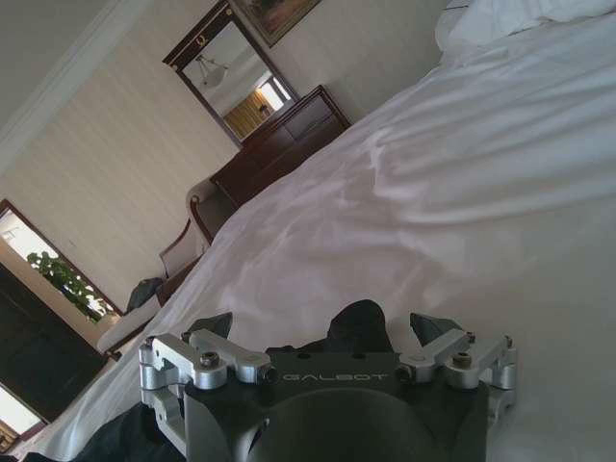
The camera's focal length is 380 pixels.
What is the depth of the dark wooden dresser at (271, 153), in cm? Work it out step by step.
Actual span ≈ 138.2 cm
Endpoints: (194, 218), (334, 102)
Span in the image = √((334 - 194)² + (218 - 102)²) = 182 px
Depth = focal length × actual span / span in the image = 380 × 138.2 / 182 = 288.5 cm
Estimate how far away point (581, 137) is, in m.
0.27
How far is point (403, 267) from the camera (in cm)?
32.3
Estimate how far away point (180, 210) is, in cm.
373.5
